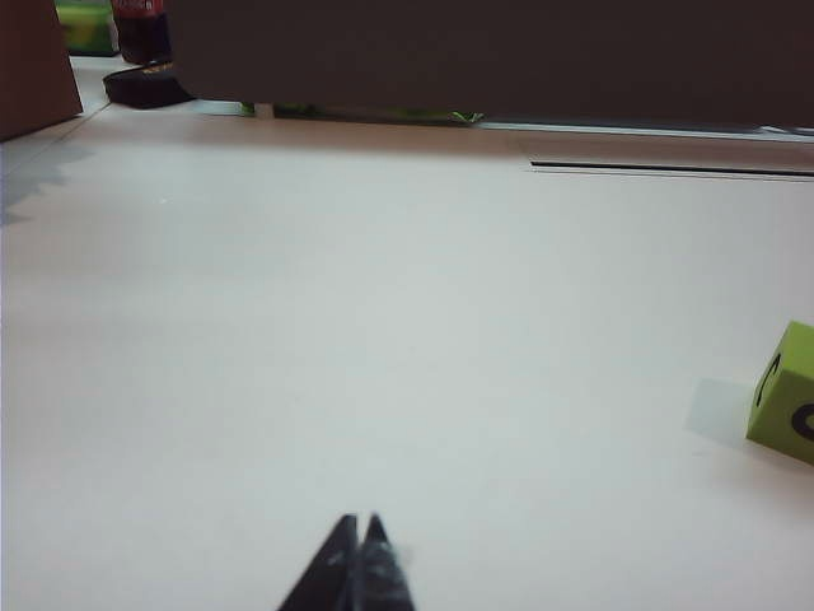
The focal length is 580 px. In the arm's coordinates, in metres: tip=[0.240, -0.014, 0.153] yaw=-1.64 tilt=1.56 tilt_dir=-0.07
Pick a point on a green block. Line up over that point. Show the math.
Green block: at (789, 392)
Going straight down, the gripper lands: below the picture
Offset right in the picture ≈ 0.196 m
Offset up in the picture ≈ 0.167 m
Picture right, in the arm's axes = (cos(yaw), sin(yaw)) = (cos(-1.64), sin(-1.64)) = (-0.069, -0.998)
Picture up, in the arm's axes = (-sin(yaw), cos(yaw)) = (0.998, -0.069)
Move = offset right · picture right + offset up · picture up = 0.196 · (-0.069, -0.998) + 0.167 · (0.998, -0.069) = (0.153, -0.207) m
New position = tip + move = (0.240, -0.014) + (0.153, -0.207) = (0.393, -0.221) m
Length of the move = √(0.153² + (-0.207)²) = 0.257 m
Already lined up (within 0.02 m)? 0.257 ≥ 0.02, so no
